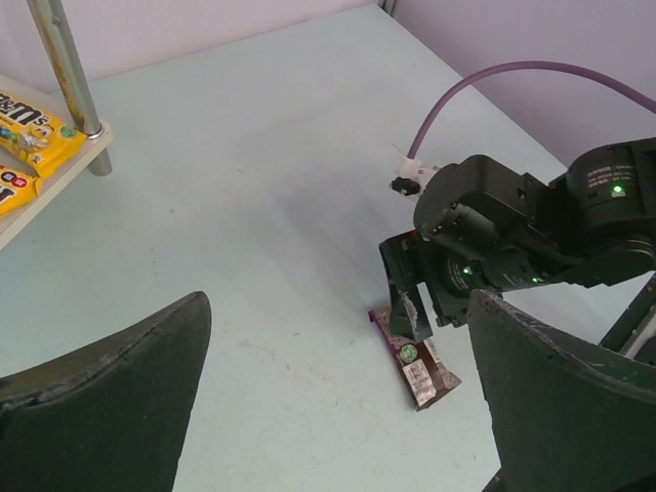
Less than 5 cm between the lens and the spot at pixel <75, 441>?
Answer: no
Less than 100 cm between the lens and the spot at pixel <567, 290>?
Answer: yes
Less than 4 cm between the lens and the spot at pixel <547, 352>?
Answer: no
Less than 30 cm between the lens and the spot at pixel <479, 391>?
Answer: no
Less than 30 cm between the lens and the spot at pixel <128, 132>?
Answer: no
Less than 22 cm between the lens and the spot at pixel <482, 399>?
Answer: no
